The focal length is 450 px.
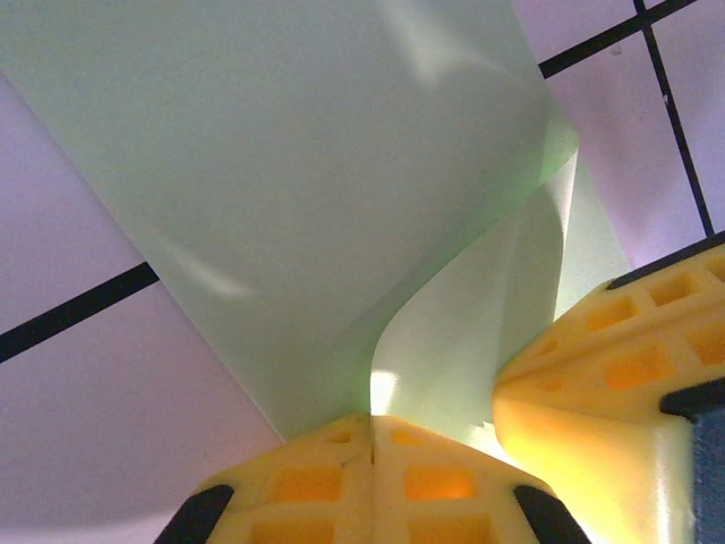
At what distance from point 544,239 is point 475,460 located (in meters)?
0.060

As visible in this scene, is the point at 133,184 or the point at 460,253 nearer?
the point at 133,184

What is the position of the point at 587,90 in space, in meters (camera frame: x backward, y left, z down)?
(-0.114, -0.058, -0.047)

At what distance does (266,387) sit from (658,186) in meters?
0.119

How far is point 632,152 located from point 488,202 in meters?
0.050

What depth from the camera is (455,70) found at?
3.92 inches

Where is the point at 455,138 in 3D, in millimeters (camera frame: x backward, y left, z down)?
(-100, -21, -30)

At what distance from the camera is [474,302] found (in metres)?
0.101

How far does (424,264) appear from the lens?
0.099 meters

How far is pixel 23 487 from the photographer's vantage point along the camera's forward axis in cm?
7.3

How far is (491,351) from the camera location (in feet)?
0.335

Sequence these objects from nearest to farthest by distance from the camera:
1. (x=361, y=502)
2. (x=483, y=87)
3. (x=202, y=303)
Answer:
(x=361, y=502) < (x=202, y=303) < (x=483, y=87)

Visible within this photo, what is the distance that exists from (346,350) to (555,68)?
0.282 feet

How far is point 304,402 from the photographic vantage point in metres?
0.090

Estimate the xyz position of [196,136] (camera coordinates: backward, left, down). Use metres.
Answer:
(-0.080, 0.029, -0.025)

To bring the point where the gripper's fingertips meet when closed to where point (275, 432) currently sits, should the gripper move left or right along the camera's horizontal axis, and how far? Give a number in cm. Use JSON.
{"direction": "left", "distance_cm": 1.8}

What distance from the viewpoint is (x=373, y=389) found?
0.093m

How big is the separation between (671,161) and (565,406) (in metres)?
0.092

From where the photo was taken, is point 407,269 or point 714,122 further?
point 714,122

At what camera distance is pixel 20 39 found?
2.76 inches

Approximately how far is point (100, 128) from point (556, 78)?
0.102 m

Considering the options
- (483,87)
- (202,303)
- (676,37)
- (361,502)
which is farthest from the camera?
(676,37)

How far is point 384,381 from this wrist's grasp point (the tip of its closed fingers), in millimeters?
12

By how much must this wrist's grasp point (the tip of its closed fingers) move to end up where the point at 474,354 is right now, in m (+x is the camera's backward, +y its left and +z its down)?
(-0.007, -0.024, -0.016)

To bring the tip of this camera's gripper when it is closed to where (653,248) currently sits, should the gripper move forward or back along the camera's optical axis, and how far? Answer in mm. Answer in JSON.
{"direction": "forward", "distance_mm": 32}

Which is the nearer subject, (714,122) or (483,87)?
(483,87)

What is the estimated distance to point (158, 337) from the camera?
0.261 feet
